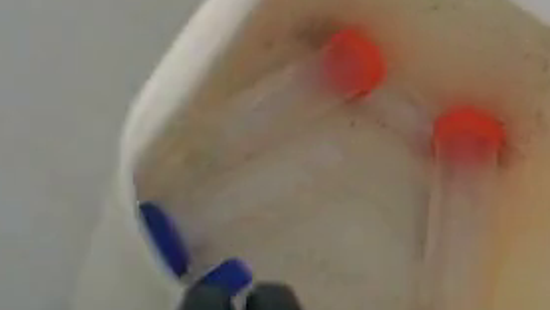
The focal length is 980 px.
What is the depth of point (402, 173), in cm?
48.0
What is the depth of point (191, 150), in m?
0.447
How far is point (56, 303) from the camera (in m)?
0.393
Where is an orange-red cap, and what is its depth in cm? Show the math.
Position in the image: (352, 56)
Edge pixels: (337, 33), (367, 92)
Apparent span = sqrt((367 - 337)**2 + (92 - 33)**2) = 66 px
Physical span ~ 3.3 cm
Depth = focal length * physical span / apparent span = 980 * 3.3 / 66 = 49.0 cm
